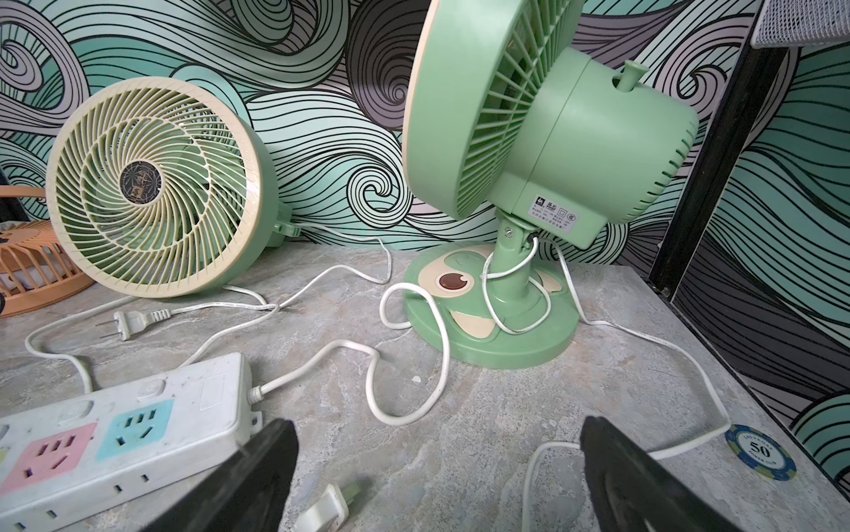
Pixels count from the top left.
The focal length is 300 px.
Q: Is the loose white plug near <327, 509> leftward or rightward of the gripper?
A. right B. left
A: B
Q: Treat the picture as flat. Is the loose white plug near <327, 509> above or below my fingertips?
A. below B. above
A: A
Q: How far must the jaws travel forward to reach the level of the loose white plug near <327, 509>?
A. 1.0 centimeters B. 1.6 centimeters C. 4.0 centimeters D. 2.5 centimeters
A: C
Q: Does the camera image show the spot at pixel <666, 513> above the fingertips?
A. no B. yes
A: A
